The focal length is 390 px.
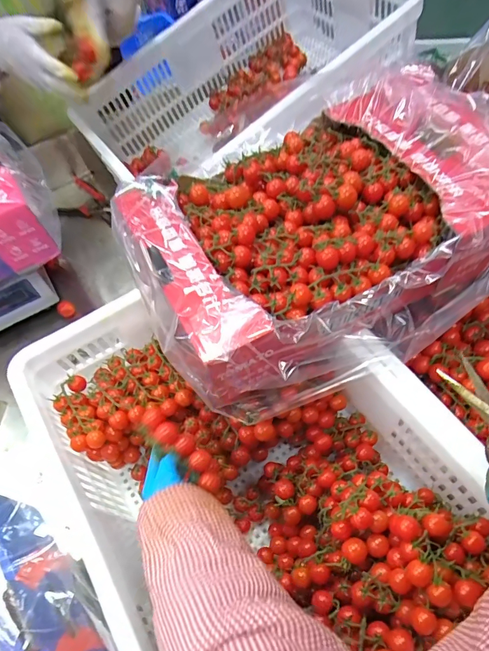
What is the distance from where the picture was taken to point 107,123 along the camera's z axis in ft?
3.29

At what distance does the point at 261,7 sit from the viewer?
3.438 ft

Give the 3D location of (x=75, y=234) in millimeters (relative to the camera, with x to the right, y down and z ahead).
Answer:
(-384, -190, 997)

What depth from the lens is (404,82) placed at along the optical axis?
22.41 inches

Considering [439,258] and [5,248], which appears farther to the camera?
[5,248]

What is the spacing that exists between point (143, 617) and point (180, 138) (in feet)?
3.37

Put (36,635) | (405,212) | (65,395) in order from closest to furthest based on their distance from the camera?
(36,635)
(405,212)
(65,395)

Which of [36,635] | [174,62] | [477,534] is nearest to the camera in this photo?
[36,635]

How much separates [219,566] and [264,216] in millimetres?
414

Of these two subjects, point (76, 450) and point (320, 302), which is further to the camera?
point (76, 450)

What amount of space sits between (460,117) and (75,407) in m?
0.66

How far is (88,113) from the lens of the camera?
0.97 meters

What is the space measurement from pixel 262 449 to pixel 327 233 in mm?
311

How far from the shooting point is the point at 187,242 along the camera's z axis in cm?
48.4

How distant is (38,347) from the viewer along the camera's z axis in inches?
22.49

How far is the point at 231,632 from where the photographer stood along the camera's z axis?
0.877ft

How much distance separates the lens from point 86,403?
0.56 metres

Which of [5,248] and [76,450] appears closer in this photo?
[76,450]

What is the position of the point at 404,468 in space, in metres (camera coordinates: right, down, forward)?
(0.233, 0.210, 0.519)

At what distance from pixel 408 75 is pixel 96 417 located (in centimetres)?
63.3

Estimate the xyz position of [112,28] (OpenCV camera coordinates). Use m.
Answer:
(-0.231, -0.518, 0.852)

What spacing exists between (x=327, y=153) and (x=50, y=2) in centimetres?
64.9

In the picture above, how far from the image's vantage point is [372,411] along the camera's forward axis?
0.53m
